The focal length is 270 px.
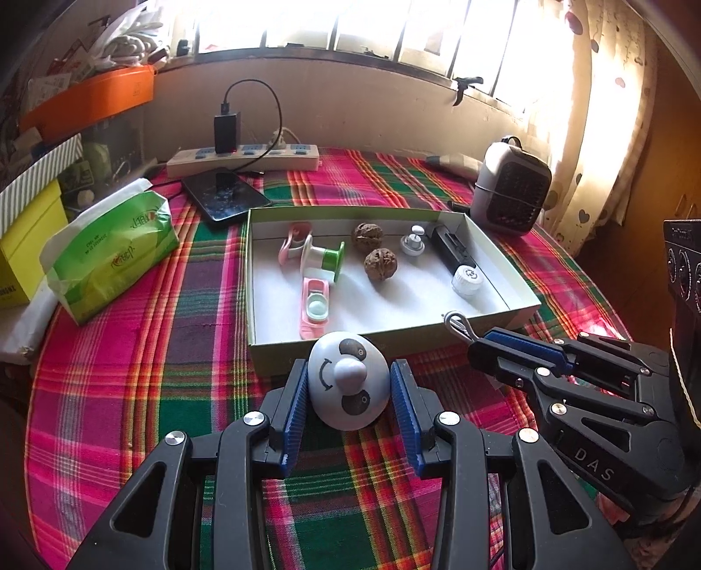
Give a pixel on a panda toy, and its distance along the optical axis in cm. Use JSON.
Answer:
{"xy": [345, 379], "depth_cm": 10.4}

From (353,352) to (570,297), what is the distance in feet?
1.157

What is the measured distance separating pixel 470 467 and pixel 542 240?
0.501 metres

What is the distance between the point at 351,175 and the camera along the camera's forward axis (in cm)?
40.7

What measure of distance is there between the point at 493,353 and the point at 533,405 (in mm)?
40

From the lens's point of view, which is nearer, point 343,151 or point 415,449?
point 415,449

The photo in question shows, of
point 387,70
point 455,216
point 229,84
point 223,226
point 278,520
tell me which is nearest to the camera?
point 278,520

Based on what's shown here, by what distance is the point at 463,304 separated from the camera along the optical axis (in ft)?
0.766

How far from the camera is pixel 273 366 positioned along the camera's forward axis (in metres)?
0.150

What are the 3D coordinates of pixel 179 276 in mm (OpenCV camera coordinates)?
(-150, -19, 203)

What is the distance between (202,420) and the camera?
0.431ft

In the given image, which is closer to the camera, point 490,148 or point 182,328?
point 182,328

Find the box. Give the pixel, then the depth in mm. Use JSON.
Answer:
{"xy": [394, 346], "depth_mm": 169}

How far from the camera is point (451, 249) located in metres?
0.259

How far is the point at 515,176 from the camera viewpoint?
0.290m

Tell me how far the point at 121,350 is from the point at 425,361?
0.228 meters

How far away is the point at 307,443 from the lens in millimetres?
137

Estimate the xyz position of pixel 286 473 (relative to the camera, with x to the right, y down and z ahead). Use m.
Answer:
(-0.019, 0.052, 0.066)

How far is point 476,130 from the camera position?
541 mm
